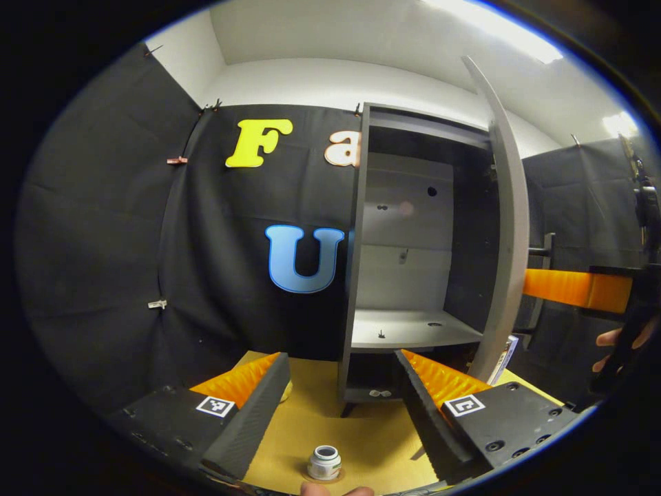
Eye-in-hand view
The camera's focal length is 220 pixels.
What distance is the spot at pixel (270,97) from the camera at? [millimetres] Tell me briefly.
Maybe 919 millimeters.

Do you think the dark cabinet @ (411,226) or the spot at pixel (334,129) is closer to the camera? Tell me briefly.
Closer: the dark cabinet @ (411,226)

